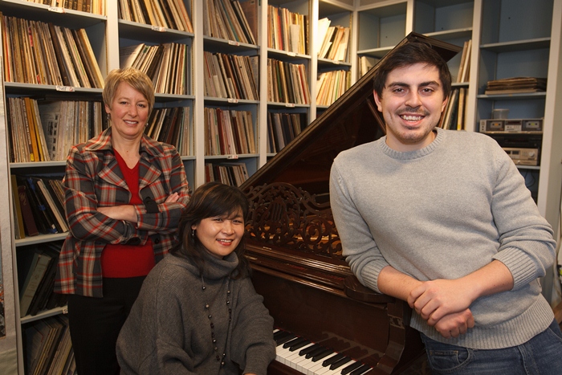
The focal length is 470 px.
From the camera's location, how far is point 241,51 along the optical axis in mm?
3404

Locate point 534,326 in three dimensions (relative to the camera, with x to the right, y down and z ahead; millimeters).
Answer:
(637, 349, 1172)

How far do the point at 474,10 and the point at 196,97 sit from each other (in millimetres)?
2212

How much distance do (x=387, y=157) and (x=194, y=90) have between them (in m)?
1.93

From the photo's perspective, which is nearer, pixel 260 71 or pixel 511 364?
pixel 511 364

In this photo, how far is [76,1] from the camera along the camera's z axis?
2.35m

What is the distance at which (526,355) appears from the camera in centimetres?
115

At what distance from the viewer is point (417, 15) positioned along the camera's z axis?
153 inches

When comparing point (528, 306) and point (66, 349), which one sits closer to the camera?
point (528, 306)

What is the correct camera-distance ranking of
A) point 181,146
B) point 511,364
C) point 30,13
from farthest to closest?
point 181,146 > point 30,13 > point 511,364

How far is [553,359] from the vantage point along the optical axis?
3.83 feet

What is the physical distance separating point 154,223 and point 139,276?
0.75 ft

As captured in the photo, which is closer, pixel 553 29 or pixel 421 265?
pixel 421 265

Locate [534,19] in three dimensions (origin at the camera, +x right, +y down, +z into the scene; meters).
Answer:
(1.95, -1.29, 3.59)

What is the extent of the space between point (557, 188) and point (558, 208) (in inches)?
7.0

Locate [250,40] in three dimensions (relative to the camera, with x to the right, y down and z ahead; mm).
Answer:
(-212, -1033, 3273)

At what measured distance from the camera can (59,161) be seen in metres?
2.37

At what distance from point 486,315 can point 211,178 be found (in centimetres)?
228

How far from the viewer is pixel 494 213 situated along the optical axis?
120cm

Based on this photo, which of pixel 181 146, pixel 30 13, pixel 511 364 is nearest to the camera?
pixel 511 364

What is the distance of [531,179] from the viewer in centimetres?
366

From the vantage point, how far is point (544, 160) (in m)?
3.24

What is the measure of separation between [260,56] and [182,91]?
707 millimetres
